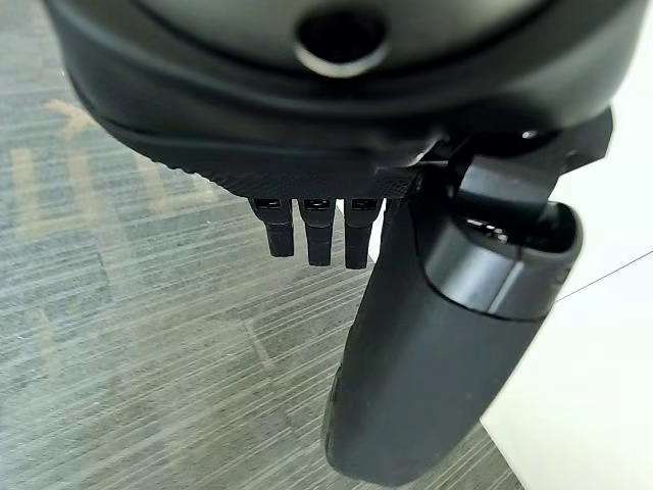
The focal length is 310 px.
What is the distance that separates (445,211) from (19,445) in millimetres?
788

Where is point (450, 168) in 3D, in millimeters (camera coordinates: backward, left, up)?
(-67, -24, 20)

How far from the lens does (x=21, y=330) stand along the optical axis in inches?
22.72

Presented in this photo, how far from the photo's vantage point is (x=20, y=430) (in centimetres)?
51.9

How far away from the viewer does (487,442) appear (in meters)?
0.729

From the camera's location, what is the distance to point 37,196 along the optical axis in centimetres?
68.5

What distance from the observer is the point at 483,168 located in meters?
0.061

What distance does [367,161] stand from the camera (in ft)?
0.208

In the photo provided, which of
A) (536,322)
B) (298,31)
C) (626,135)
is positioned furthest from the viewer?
(626,135)

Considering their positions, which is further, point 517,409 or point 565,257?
point 517,409

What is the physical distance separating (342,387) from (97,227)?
823 millimetres

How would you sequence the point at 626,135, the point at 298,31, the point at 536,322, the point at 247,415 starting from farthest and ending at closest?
the point at 247,415 > the point at 626,135 > the point at 536,322 > the point at 298,31

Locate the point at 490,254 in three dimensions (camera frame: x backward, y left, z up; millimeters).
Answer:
(-63, -30, 1)

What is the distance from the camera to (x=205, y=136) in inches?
2.27

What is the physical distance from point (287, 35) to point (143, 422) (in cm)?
72.5

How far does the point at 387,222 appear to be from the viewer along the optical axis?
0.088 m

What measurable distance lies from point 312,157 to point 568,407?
0.713 m

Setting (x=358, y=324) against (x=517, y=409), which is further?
(x=517, y=409)

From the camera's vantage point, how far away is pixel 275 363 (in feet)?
2.265

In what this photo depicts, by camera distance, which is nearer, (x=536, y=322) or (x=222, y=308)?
(x=536, y=322)

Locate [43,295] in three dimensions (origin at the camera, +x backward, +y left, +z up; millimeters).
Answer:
(-610, 588, -69)

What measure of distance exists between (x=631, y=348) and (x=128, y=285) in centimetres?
90.8

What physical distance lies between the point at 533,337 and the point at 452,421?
29mm
